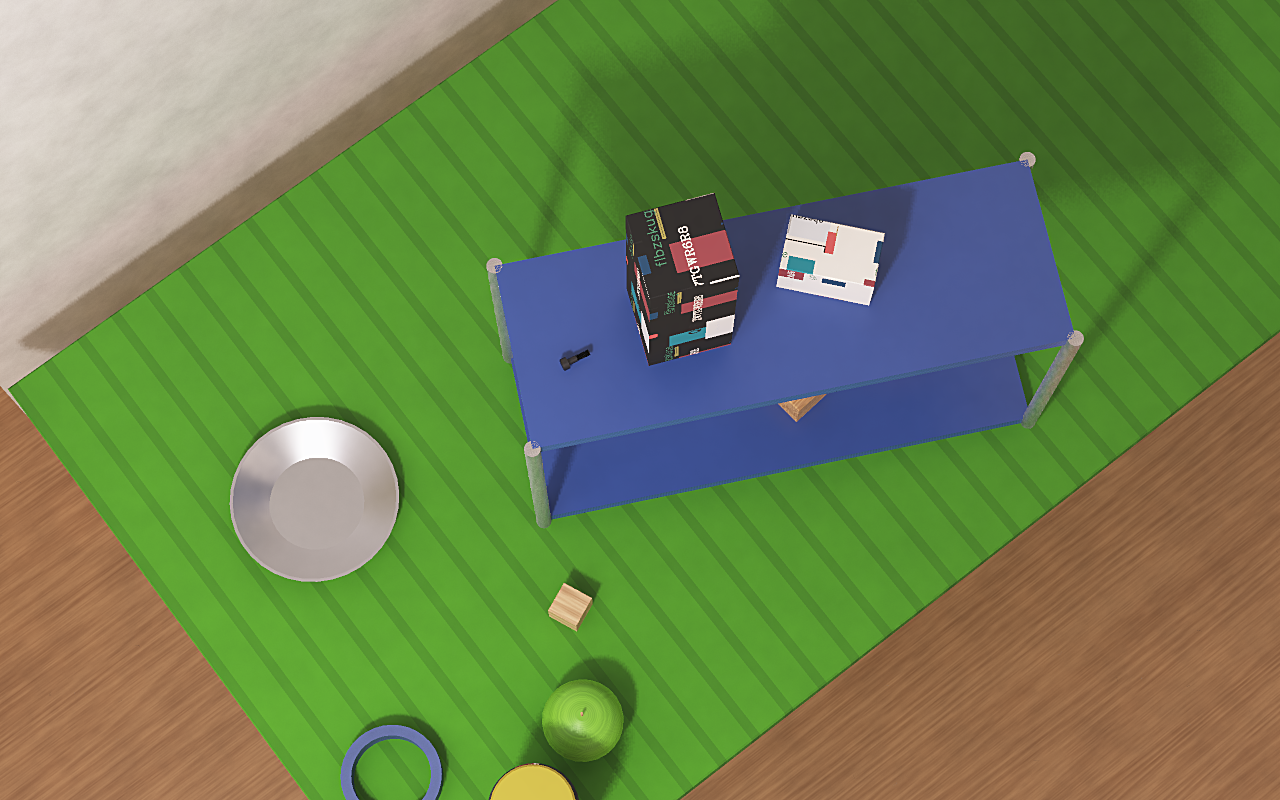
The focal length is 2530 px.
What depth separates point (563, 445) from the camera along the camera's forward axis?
2229 millimetres

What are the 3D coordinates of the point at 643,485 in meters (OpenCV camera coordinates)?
(0.003, 0.084, 2.486)

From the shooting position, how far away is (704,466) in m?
2.492

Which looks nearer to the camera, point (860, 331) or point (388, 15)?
point (860, 331)

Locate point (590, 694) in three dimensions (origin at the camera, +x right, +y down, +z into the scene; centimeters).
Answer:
(-4.7, 27.8, 238.0)

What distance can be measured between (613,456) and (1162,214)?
0.617m

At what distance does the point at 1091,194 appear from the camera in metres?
2.585

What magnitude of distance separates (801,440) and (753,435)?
0.048m

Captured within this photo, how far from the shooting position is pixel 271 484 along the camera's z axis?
249.8 centimetres

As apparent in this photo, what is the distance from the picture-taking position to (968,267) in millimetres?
2263

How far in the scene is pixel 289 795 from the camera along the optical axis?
3354 millimetres

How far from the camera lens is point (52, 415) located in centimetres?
252.2

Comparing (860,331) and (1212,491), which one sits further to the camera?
(1212,491)

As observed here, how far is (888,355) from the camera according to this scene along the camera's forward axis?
224.1 centimetres

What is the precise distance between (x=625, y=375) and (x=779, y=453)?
30.9cm

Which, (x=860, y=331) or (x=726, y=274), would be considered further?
(x=860, y=331)

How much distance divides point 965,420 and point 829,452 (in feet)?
0.457
